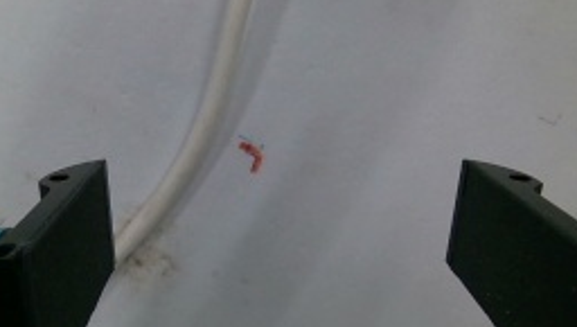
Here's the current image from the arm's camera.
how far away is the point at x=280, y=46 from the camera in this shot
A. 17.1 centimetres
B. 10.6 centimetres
A. 17.1 centimetres
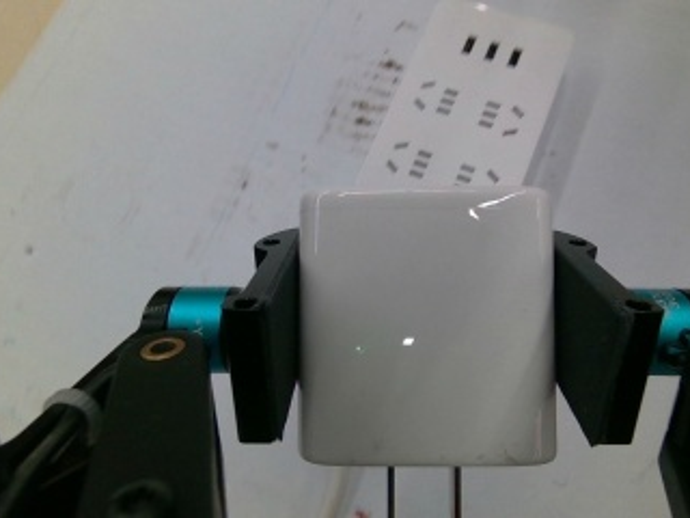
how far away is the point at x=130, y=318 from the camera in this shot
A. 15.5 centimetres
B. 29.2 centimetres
B. 29.2 centimetres
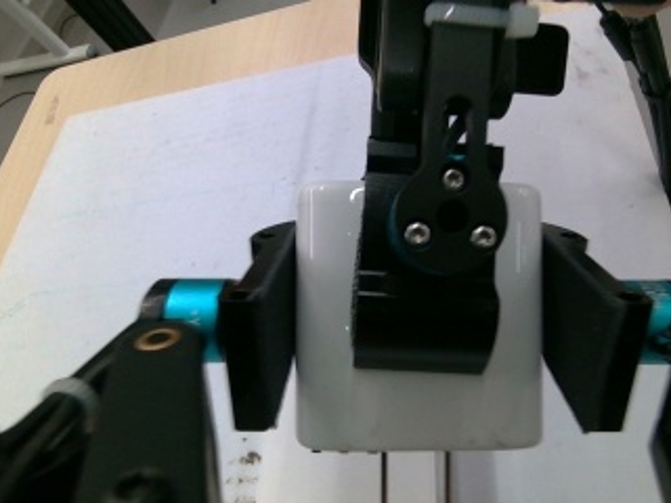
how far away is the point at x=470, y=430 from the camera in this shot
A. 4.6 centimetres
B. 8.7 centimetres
B. 8.7 centimetres
